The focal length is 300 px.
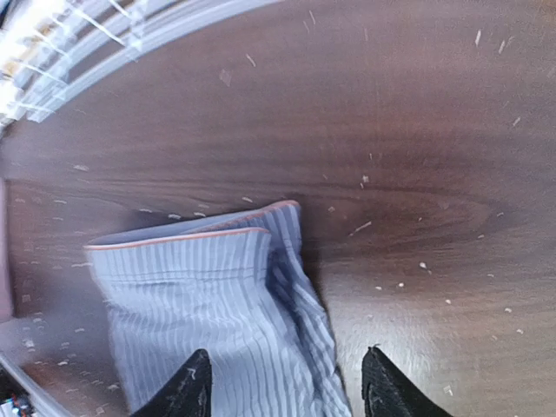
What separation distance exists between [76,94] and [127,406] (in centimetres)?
32.0

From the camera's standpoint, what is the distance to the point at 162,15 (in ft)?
0.676

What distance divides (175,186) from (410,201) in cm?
15.0

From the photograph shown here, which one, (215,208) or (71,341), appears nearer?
(215,208)

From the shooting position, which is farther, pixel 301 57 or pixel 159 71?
pixel 159 71

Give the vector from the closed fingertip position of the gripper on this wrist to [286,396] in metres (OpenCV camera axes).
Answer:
(0.001, 0.065, 0.067)

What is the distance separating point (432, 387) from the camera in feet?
0.453

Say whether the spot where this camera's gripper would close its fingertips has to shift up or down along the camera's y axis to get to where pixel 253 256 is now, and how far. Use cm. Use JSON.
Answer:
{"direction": "up", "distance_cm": 2.9}

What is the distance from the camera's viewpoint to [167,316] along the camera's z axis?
178mm

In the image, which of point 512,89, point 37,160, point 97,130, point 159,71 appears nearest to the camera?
point 512,89

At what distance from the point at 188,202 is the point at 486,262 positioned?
0.611 feet

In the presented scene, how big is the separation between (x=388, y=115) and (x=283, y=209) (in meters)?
0.079

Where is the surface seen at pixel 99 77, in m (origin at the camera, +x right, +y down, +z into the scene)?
(-0.177, -0.125, 0.230)

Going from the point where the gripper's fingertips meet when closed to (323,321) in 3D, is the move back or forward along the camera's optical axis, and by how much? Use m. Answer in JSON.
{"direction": "forward", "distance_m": 0.067}

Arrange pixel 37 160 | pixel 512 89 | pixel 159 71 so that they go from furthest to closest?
1. pixel 37 160
2. pixel 159 71
3. pixel 512 89

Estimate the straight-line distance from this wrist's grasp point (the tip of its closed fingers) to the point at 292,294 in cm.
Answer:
6.9

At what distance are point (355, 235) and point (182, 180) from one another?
118 millimetres

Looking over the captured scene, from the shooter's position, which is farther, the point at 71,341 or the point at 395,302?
the point at 71,341

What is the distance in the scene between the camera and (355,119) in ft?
0.517

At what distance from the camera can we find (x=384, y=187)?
152 mm

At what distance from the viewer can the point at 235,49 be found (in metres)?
0.182

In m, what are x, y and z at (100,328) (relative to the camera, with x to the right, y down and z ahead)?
(-0.169, 0.114, 0.222)

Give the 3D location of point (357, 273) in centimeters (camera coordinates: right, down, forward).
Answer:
(4.1, 3.7, 15.6)

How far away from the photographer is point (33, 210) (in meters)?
0.266

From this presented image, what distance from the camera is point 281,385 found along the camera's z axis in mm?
159

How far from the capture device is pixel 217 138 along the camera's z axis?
184mm

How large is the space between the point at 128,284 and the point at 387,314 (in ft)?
0.534
